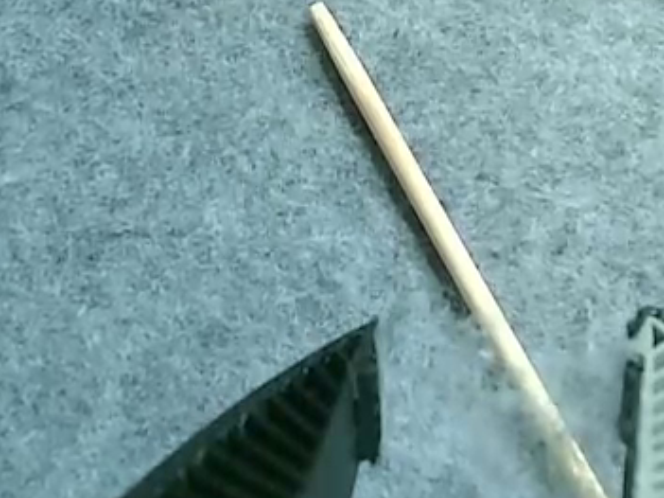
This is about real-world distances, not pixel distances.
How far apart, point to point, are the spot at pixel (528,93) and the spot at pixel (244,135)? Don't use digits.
Three inches
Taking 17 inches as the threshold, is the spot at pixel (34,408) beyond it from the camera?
No
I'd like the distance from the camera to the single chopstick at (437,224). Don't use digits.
Seven inches
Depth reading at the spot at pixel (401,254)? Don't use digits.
Seven inches
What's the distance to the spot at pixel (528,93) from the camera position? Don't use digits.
Eight inches
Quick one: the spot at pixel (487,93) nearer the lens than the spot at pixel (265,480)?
No
